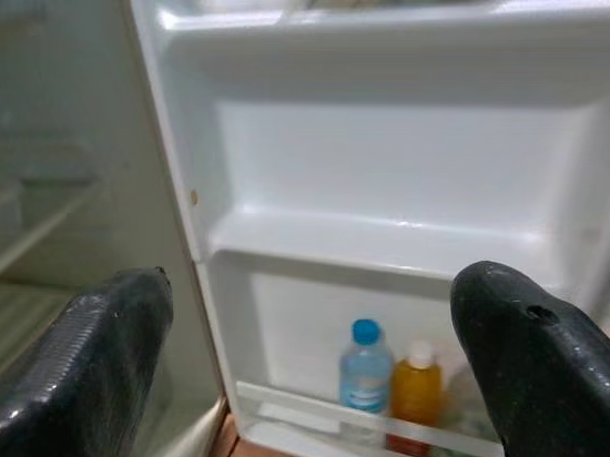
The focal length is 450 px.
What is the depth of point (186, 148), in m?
0.395
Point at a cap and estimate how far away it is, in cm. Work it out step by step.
Location: (420, 355)
Edge pixels: (421, 341), (421, 368)
Span in pixels = 368 - 341 = 27 px
True span ≈ 3.0 cm
Distance = focal length · true span / span in pixels = 450 · 3.0 / 27 = 50.0 cm
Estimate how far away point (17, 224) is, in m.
0.419
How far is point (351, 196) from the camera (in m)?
0.432
